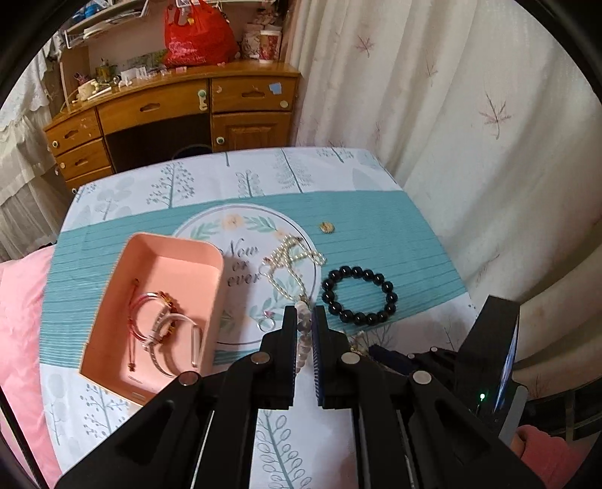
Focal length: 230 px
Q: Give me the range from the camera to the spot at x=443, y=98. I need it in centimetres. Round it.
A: 28 cm
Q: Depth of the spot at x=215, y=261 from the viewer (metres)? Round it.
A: 0.25 m
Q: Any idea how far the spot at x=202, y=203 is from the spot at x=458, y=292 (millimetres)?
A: 419 mm
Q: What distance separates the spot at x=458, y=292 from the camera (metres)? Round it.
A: 0.30 m
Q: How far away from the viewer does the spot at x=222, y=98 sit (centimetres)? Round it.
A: 70 cm
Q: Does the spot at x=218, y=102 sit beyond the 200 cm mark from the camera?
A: no
